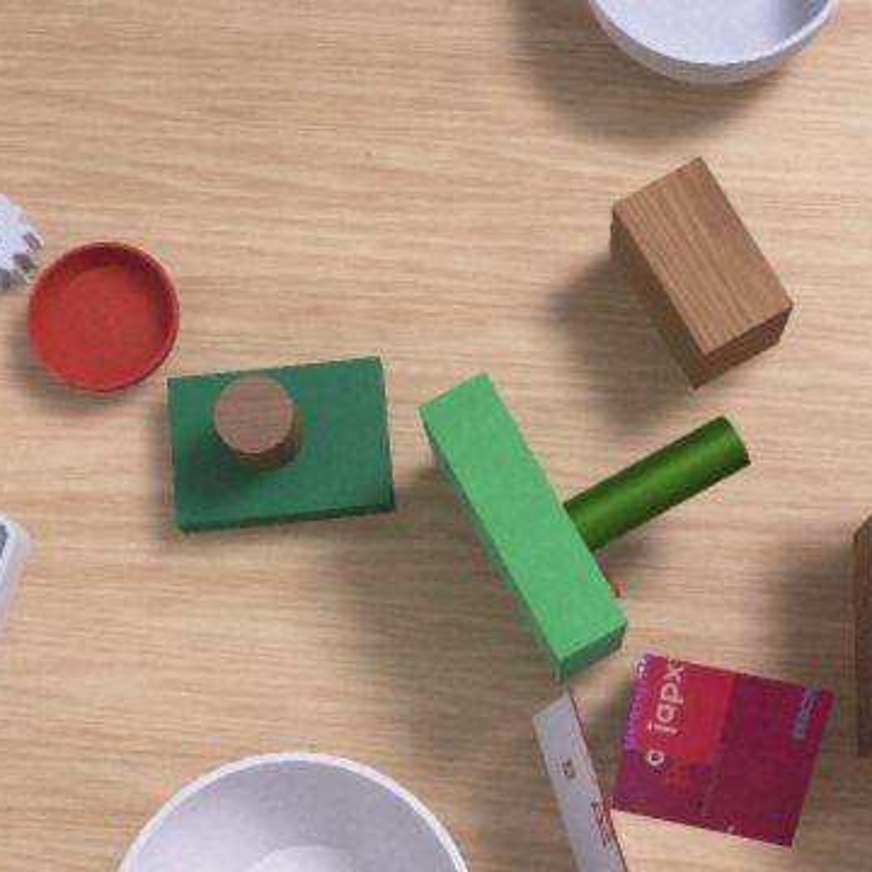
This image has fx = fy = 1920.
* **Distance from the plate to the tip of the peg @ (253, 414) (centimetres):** 3
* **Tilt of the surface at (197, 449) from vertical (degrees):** 90
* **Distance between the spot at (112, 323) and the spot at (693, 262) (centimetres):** 23
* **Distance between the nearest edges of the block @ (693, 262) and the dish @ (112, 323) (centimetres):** 17
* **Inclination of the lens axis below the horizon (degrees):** 77
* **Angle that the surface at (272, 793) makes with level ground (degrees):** 57
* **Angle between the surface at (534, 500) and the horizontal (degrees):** 0
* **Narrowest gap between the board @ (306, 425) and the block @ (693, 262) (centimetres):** 10
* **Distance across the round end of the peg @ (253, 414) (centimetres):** 3
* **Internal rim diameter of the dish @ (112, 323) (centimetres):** 6
